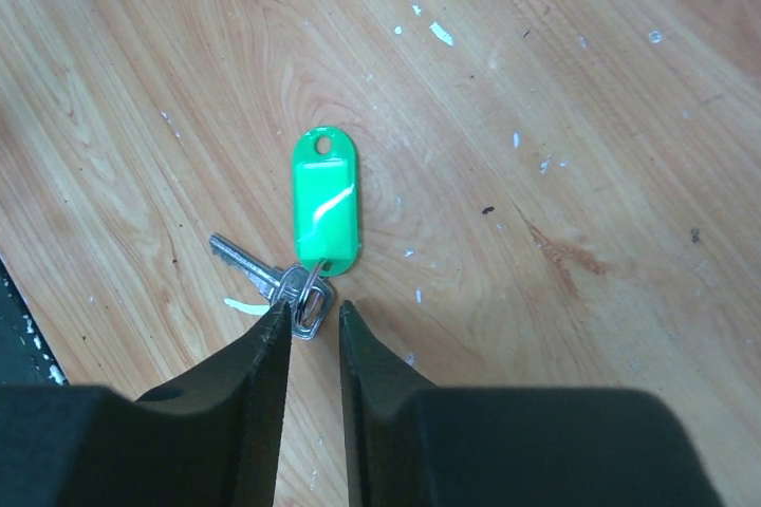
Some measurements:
(1) Report the distance the green tag seen at (325,201) lies ahead of the fingertips along the gripper's heading. Answer in mm. Roughly is fine. Answer in a sentence.
Solution: That'd be 25 mm.
(2) Which way is the green tag seen at (325,201) from the fingertips, left or right, and how far (mm)? Roughly is fine. Tell me briefly.
Solution: 4 mm right, roughly.
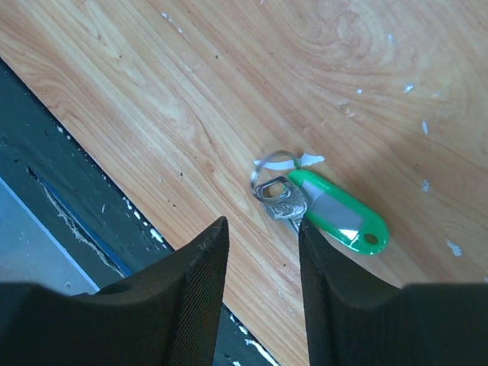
(3) Which way is the green key seen at (339,219) from the fingertips, left or right, and how far (mm)? Roughly is fine. Tell me briefly.
Solution: 31 mm right, roughly.
